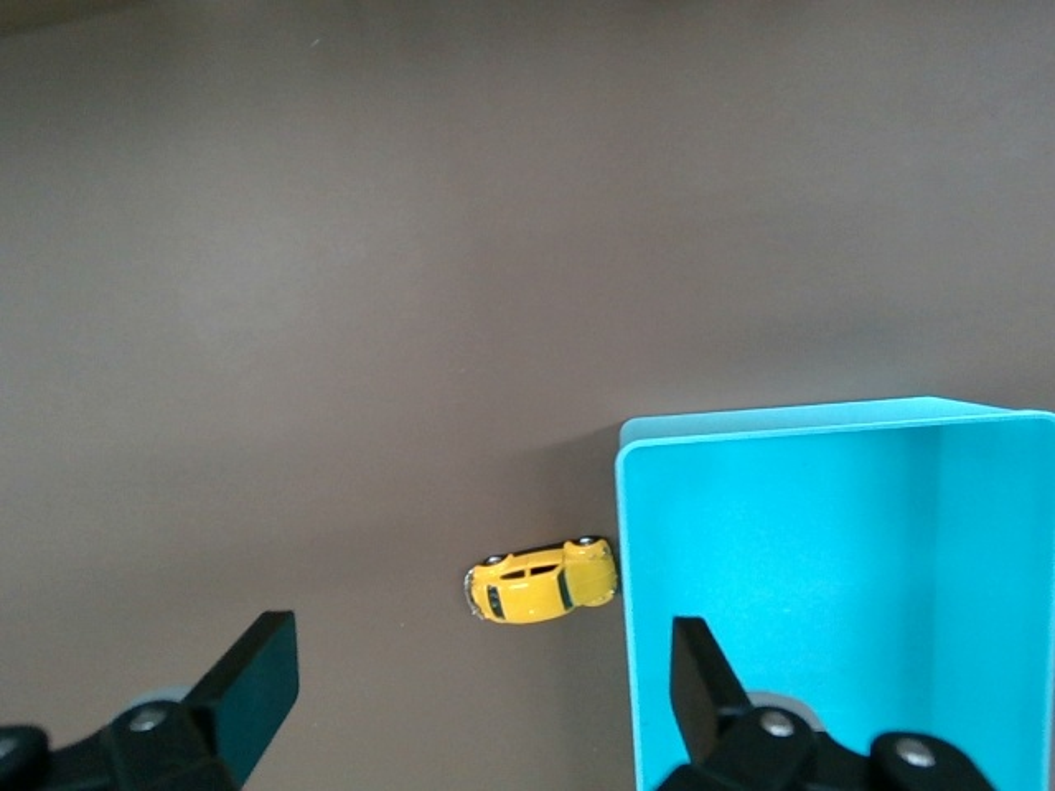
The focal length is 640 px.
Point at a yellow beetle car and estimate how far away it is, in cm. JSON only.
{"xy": [529, 585], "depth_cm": 43.8}
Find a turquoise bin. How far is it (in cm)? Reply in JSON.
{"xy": [859, 547], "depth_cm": 44.6}
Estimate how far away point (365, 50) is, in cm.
41.7
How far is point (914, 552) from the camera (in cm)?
44.2
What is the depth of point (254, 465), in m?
0.473
